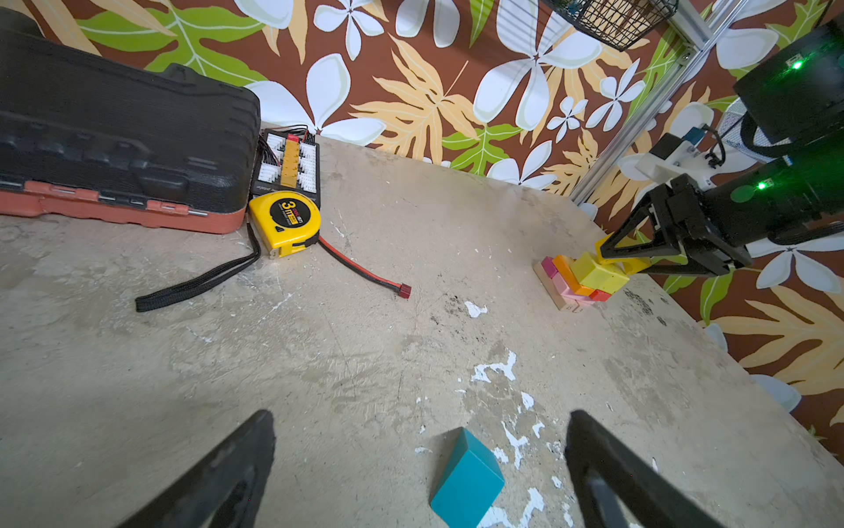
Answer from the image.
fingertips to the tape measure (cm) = 23.6
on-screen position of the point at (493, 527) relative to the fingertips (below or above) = below
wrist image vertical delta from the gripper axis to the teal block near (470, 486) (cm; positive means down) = +11.5
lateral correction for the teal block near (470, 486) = right
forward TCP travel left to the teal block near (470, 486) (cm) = 4.5
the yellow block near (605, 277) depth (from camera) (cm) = 37.5
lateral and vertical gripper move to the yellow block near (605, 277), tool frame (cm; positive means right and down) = [+23.8, +9.9]
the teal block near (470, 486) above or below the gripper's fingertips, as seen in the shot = below
